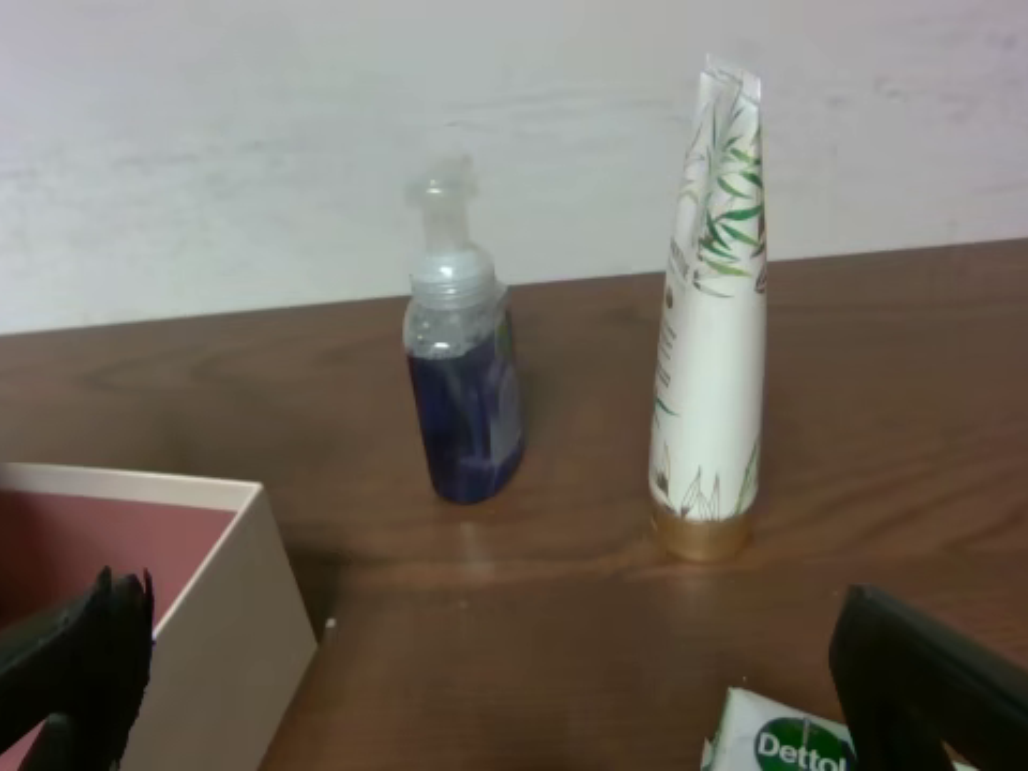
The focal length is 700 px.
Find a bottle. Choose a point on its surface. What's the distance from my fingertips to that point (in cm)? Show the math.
Where the fingertips would meet: pixel (487, 637), depth ~ 9.5 cm
Bottle: pixel (459, 330), depth ~ 32.6 cm
Ahead = object depth - fingertip depth = 32.6 - 9.5 = 23.1 cm
Right of the fingertips ~ -1.3 cm
Down from the fingertips ~ -5.9 cm
Total distance = sqrt(ahead**2 + right**2 + down**2) = sqrt(23.1**2 + (-1.3)**2 + (-5.9)**2) = 23.9 cm
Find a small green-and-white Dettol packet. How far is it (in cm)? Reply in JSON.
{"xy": [774, 737], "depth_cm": 21.6}
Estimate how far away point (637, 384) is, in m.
0.457
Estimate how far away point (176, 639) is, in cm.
20.2
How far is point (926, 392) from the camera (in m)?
0.414
